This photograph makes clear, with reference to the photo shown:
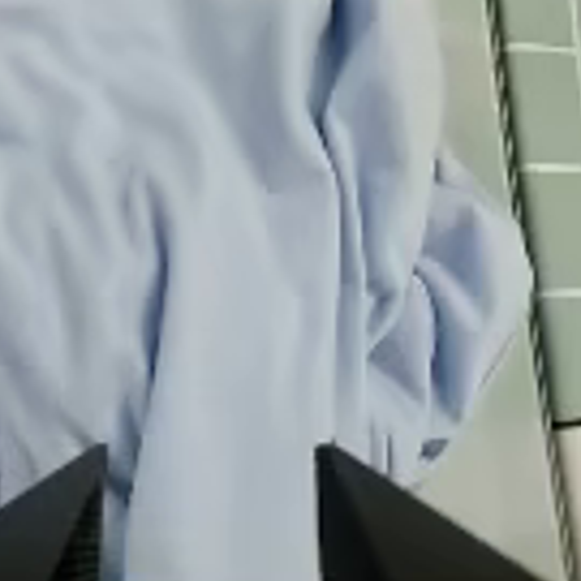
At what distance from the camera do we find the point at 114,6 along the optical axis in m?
0.35

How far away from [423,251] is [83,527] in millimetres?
241

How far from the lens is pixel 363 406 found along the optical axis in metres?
0.35

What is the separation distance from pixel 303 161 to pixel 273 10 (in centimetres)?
5.7

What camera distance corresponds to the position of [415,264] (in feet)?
1.24

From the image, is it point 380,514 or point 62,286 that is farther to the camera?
point 62,286

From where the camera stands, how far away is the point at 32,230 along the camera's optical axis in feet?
1.04

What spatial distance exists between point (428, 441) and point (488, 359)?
0.126ft

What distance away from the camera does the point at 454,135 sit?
403 millimetres

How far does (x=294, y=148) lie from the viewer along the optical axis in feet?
1.17

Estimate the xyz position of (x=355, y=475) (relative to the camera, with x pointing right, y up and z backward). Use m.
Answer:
(0.011, -0.033, -0.178)

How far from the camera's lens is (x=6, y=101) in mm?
322

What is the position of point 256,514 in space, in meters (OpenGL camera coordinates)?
(-0.012, -0.075, -0.331)

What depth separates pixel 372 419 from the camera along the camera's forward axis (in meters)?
0.36

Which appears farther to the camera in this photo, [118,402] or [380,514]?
[118,402]

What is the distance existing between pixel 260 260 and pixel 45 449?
0.10m

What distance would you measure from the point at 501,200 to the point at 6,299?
0.668ft

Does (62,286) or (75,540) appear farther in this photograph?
(62,286)

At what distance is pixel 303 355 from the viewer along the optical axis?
1.128 feet

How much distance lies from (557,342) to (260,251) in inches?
5.28

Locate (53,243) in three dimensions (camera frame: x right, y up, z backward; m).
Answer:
(-0.078, 0.016, -0.319)
